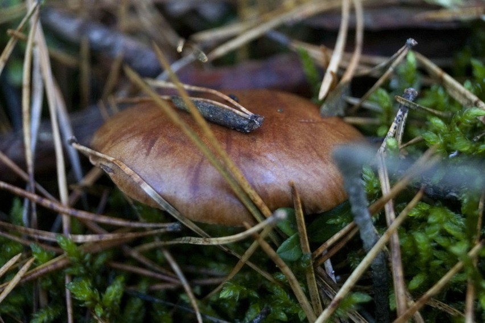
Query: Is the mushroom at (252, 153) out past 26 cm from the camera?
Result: no
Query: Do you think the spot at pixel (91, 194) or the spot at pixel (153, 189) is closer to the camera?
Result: the spot at pixel (153, 189)
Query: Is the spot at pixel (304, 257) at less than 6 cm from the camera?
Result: no
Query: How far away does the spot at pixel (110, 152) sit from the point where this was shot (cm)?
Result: 13.9 cm
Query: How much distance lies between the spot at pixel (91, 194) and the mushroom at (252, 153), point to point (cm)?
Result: 6.8 cm
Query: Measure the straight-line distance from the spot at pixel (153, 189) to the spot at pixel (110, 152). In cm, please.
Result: 1.8 cm
